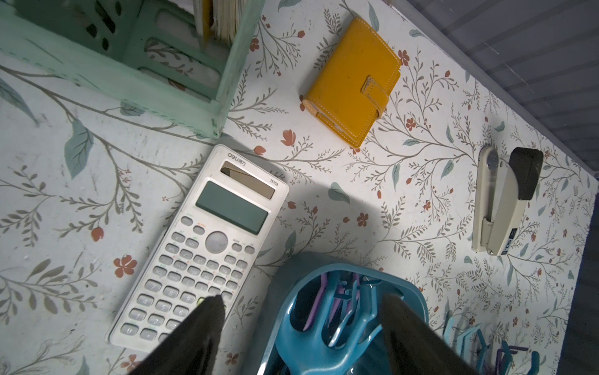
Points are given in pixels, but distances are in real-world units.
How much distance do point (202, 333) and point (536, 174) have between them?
0.402m

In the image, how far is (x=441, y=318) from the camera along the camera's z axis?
30.9cm

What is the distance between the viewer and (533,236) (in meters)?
0.386

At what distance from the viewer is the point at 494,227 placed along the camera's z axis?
0.303 meters

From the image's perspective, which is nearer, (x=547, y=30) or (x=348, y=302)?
(x=348, y=302)

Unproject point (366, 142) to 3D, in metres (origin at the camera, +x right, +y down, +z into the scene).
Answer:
(0.079, -0.049, 0.246)

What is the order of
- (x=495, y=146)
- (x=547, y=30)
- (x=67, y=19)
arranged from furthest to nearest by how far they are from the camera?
(x=495, y=146) > (x=547, y=30) > (x=67, y=19)

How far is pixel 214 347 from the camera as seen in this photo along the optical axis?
89 mm

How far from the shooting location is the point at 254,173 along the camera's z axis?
0.620ft

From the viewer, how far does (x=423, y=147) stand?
278mm

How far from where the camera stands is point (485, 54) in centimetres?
31.7

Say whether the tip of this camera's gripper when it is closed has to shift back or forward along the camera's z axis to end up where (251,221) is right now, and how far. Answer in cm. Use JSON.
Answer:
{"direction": "forward", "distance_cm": 9.6}

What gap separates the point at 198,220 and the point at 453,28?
40.3 cm

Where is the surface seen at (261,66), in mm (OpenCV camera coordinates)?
(-36, -108, 200)

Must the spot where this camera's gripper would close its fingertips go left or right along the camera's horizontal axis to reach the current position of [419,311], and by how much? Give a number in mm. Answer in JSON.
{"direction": "right", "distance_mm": 119}

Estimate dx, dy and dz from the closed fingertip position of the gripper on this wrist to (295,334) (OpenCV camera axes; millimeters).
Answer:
(-3, 70, 89)

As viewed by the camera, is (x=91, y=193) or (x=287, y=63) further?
(x=287, y=63)

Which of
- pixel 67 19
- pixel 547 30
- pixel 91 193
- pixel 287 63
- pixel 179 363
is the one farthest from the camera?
pixel 547 30

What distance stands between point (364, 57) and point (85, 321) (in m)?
0.328

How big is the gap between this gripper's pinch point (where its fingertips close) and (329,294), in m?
0.105

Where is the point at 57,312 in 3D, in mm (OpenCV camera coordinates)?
(-182, 88, 157)

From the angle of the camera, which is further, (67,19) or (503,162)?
(503,162)

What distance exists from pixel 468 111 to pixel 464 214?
142mm

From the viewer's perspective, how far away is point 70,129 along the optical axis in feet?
0.507

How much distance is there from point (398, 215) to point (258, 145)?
0.637 ft

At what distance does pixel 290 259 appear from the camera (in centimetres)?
21.4

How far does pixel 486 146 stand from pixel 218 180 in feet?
1.284
